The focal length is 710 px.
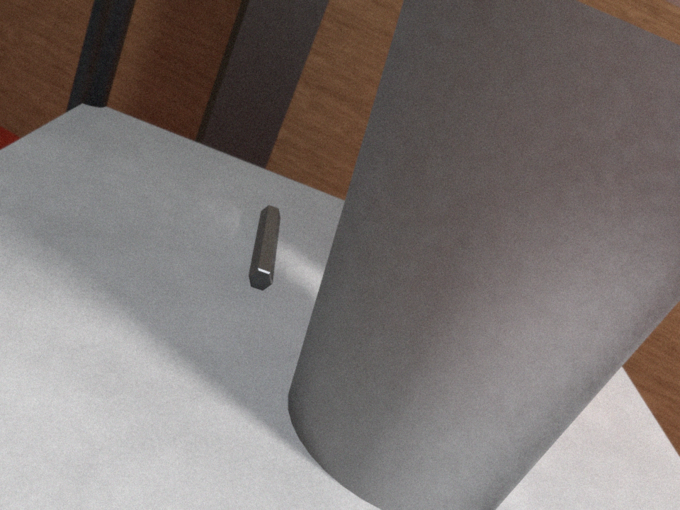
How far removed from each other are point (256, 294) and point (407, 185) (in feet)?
0.314

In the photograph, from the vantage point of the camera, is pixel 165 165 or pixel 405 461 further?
pixel 165 165

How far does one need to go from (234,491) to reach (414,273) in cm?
5.5

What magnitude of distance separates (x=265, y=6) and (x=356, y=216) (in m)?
2.194

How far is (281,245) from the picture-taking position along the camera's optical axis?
0.825ft

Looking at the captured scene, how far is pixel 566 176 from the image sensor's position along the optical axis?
0.368 ft

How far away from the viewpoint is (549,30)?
4.18 inches

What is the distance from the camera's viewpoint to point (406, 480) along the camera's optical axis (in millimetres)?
146

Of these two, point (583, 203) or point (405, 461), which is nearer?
point (583, 203)

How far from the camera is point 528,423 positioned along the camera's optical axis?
13.9cm

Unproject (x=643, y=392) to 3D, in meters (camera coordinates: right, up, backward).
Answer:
(1.109, -0.501, -2.607)

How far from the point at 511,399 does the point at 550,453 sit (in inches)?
2.96

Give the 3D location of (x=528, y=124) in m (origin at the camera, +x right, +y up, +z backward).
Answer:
(0.029, 0.020, -0.112)

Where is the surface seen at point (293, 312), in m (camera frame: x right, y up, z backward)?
(-0.014, -0.017, -0.212)

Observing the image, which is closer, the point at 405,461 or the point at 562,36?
the point at 562,36

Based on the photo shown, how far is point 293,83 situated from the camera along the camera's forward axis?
7.587ft

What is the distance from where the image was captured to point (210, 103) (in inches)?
95.88

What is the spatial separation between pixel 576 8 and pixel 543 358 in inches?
2.37

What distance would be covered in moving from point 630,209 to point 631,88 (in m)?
0.019

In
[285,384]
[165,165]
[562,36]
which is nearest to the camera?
[562,36]

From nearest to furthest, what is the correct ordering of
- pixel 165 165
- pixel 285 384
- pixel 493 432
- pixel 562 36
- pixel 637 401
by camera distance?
1. pixel 562 36
2. pixel 493 432
3. pixel 285 384
4. pixel 637 401
5. pixel 165 165

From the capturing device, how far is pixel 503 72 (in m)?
0.112

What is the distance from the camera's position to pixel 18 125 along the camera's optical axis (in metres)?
3.343
